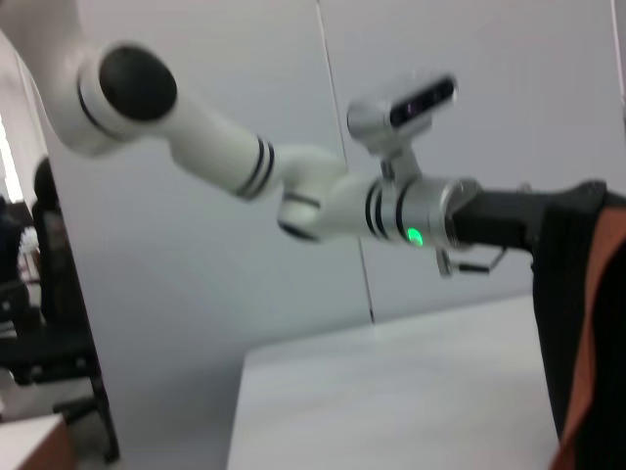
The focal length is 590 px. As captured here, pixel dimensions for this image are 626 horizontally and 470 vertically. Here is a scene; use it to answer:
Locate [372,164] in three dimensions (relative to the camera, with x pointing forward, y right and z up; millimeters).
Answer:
(835, 74, 101)

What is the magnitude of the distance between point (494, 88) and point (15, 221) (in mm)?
2524

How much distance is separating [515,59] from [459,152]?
0.148 metres

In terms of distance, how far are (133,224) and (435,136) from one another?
44.1 centimetres

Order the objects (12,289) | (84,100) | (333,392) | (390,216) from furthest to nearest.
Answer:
(12,289)
(333,392)
(390,216)
(84,100)

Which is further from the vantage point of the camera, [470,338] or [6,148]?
[6,148]

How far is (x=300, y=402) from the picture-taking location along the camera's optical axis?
0.613m

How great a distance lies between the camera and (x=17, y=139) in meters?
3.674

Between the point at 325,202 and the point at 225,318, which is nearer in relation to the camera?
the point at 325,202

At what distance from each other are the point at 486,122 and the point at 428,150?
9.0cm

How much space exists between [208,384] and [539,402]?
19.43 inches

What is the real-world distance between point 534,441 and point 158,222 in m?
0.562

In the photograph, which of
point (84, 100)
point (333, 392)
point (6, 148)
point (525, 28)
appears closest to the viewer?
point (84, 100)

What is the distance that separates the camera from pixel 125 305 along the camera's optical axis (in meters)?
0.841

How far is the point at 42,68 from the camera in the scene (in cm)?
43.5

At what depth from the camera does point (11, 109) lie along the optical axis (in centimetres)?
364.4

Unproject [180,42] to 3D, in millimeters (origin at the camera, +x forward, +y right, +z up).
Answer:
(797, -186, 259)

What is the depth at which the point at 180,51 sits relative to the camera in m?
0.799

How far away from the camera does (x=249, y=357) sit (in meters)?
0.793

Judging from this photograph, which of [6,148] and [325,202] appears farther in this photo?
[6,148]

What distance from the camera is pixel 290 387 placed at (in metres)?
0.662

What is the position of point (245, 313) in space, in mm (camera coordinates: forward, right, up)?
(854, -108, -112)

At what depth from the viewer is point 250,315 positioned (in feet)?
2.804
